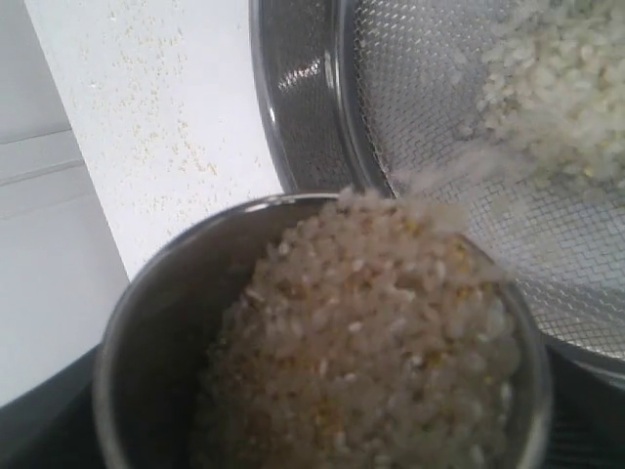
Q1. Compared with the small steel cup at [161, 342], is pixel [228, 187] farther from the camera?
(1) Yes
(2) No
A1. (1) Yes

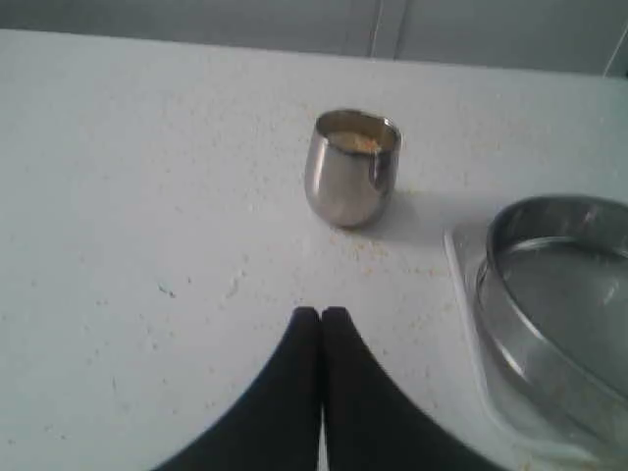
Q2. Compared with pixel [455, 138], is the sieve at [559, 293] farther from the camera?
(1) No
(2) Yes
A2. (1) No

